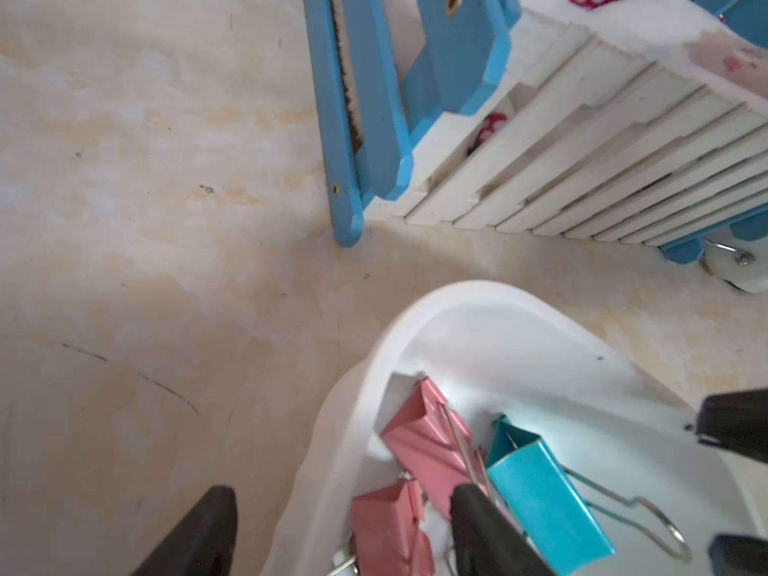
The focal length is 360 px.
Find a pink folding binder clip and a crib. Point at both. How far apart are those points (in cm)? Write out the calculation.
Pink folding binder clip: pixel (393, 543), depth ≈ 12.0 cm
Crib: pixel (679, 157), depth ≈ 16.5 cm
Offset in the image plane ≈ 19.7 cm
Depth offset = 16.5 - 12.0 = 4.5 cm
Total distance = sqrt(offset in the image plane^2 + depth offset^2) = sqrt(19.7^2 + 4.5^2) = 20.2 cm
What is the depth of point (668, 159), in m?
0.166
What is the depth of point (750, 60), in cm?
17.2
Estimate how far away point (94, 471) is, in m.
0.108
